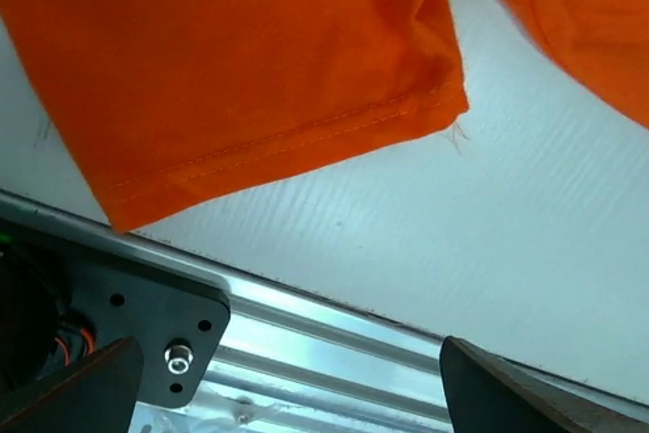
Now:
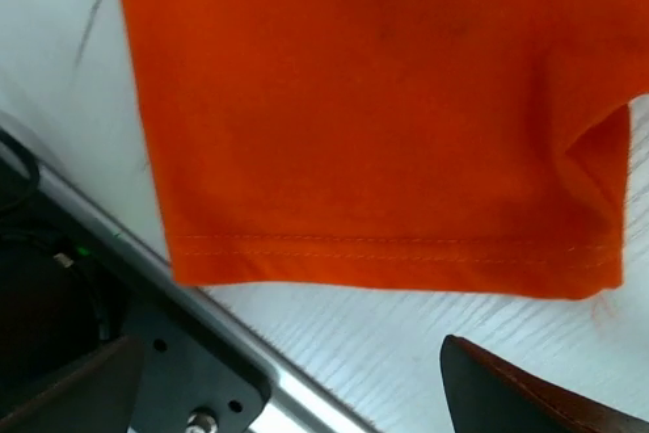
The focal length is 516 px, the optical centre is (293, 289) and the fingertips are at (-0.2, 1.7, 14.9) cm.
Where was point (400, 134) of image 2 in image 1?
[282, 35]
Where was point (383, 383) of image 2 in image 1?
[319, 254]
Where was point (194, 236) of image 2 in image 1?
[122, 183]
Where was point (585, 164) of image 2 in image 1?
[428, 23]
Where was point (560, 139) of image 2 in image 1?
[409, 8]
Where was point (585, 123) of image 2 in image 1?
out of view
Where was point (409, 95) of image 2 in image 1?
out of view
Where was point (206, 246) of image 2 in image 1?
[136, 188]
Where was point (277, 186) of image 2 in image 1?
[186, 113]
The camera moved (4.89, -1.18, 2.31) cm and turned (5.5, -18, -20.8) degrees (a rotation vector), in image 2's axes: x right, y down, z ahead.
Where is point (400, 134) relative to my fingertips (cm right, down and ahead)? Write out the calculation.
Match in image 1: (282, 35)
Lens distortion: small
Without the rotation = (282, 35) rotated by (-5.5, 18, 20.8) degrees = (529, 121)
Parallax in x = 529 - 400 = 129 px
Pixels from centre = 529 - 293 = 236 px
Depth = (focal length * move right - pixels from centre * move ahead) / parallax = (516 * 4.89 - 236 * 2.31) / 129 = (2523.24 - 545.16) / 129 = 1978.08 / 129 = 15.3 cm
Right of the camera = (x - centre x) * depth / focal length = (400 - 293) * 15.3 / 516 = 3.2 cm
Down from the camera = (y - centre y) * depth / focal length = (134 - 289) * 15.3 / 516 = -4.6 cm
From the fingertips = (right, down, depth) - fingertips = (3.2, -4.6, 15.3) - (-0.2, 1.7, 14.9) = (3.4, -6.3, 0.4) cm
Would closing now pinch that exact spot? no
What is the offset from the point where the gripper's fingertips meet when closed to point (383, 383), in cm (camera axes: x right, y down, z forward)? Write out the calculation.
Match in image 1: (319, 254)
Lens distortion: small
Without the rotation = (319, 254) rotated by (-5.5, 18, 20.8) degrees = (489, 345)
Parallax in x = 489 - 383 = 106 px
Pixels from centre = 489 - 293 = 196 px
Depth = (focal length * move right - pixels from centre * move ahead) / parallax = (516 * 4.89 - 196 * 2.31) / 106 = (2523.24 - 452.76) / 106 = 2070.48 / 106 = 19.5 cm
Right of the camera = (x - centre x) * depth / focal length = (383 - 293) * 19.5 / 516 = 3.4 cm
Down from the camera = (y - centre y) * depth / focal length = (383 - 289) * 19.5 / 516 = 3.6 cm
From the fingertips = (right, down, depth) - fingertips = (3.4, 3.6, 19.5) - (-0.2, 1.7, 14.9) = (3.6, 1.9, 4.6) cm
Would closing now pinch that exact spot? no
